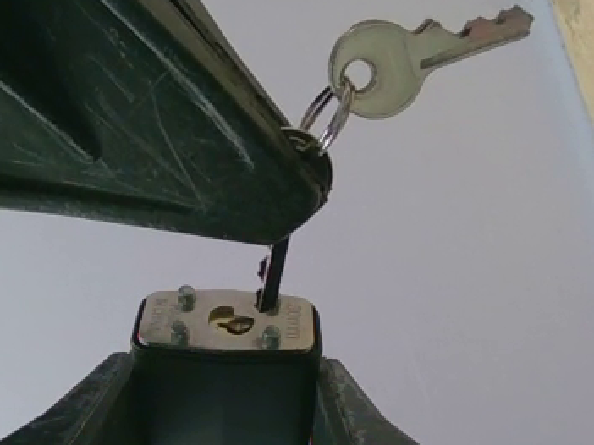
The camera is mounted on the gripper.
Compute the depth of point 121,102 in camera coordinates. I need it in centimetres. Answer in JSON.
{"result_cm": 10.9}
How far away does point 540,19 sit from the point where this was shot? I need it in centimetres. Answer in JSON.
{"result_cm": 75.9}
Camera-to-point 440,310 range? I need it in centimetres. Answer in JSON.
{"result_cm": 75.0}
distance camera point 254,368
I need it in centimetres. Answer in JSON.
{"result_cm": 12.5}
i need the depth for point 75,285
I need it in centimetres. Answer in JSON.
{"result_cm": 70.4}
